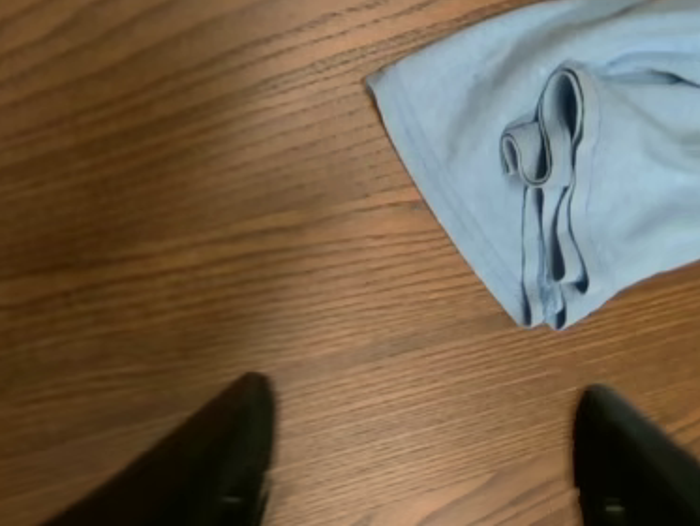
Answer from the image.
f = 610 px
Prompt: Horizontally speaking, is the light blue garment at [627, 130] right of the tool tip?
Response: yes

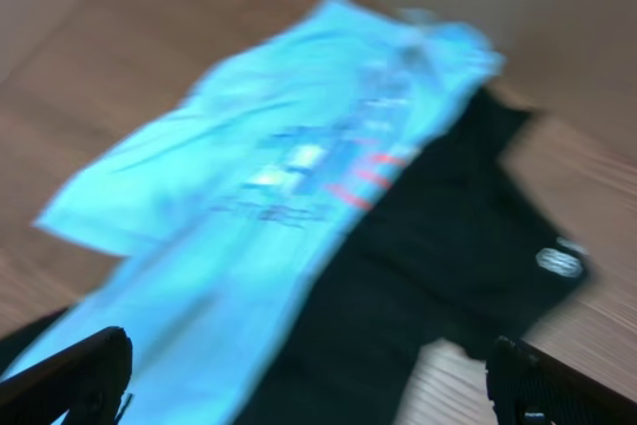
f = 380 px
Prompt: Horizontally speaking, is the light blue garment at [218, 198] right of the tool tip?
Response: no

